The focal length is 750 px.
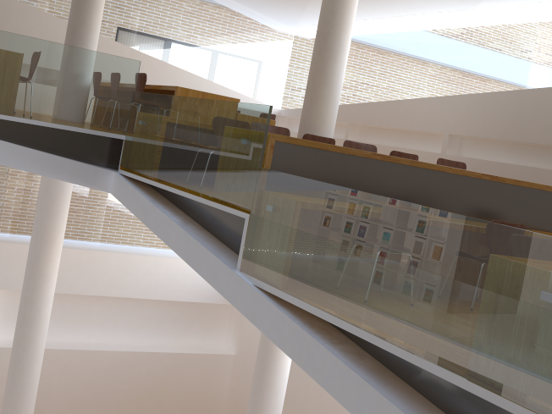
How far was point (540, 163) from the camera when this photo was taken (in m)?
8.54

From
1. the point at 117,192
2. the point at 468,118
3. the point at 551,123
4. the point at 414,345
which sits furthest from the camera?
the point at 468,118

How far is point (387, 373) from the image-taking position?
4399mm

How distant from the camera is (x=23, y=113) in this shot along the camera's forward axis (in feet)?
22.9

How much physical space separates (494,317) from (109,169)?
494 centimetres

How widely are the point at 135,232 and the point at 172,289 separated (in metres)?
1.17

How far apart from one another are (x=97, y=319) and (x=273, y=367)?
4764mm

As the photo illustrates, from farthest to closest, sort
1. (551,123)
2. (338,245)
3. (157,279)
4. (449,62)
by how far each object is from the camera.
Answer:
(157,279)
(449,62)
(551,123)
(338,245)

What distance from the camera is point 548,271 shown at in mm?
3382

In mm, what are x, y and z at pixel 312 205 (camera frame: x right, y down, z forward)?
(235, -12, 4834)

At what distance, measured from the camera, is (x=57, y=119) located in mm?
7154

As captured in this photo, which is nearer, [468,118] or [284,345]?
[284,345]

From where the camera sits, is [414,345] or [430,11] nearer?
[414,345]

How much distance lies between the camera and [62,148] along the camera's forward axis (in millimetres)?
7493

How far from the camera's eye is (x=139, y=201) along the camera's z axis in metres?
6.95

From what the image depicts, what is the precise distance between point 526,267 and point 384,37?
818cm

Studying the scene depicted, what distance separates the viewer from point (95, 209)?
12.3m

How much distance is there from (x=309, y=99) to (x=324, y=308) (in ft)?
15.4

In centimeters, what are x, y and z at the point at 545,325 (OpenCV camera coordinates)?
(118, 52, 337)

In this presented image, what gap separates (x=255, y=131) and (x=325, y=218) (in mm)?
1099

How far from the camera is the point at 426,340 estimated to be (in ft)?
12.9

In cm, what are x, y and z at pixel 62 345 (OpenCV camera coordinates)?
(-352, 227, 1238)

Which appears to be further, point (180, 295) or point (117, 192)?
point (180, 295)
